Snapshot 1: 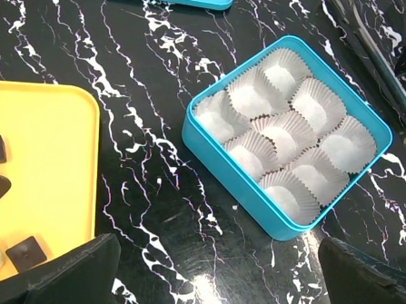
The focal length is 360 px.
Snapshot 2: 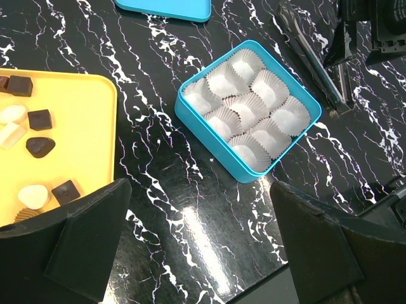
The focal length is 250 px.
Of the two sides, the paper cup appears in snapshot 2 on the right.
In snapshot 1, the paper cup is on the right.
